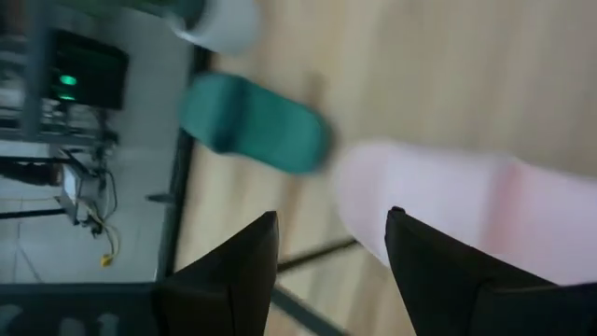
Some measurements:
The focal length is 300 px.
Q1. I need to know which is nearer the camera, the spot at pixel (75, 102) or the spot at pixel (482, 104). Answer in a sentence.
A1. The spot at pixel (482, 104) is nearer.

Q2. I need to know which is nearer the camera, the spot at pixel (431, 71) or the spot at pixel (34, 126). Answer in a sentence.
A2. The spot at pixel (431, 71) is nearer.

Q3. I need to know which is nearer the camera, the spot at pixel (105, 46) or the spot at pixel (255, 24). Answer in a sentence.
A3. The spot at pixel (255, 24) is nearer.

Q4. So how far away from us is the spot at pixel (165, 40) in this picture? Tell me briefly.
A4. Around 2.06 meters.

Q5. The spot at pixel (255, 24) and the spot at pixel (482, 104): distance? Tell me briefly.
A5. About 0.30 meters.

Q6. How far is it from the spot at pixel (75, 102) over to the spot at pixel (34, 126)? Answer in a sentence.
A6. I get 0.34 meters.

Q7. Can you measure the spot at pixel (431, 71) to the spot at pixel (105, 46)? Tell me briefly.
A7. Roughly 2.75 meters.

